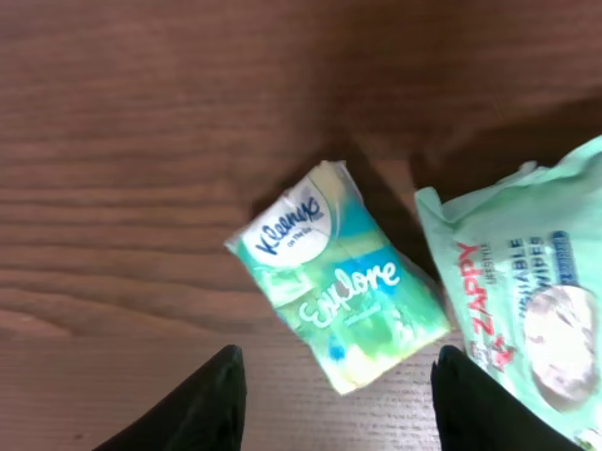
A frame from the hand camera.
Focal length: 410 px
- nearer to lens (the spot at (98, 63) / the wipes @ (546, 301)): the wipes @ (546, 301)
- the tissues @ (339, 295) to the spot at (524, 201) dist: 2.7 inches
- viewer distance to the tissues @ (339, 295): 5.6 inches
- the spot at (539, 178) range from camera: 4.9 inches
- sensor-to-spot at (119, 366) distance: 8.2 inches
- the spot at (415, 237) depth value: 6.4 inches
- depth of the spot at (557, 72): 5.6 inches
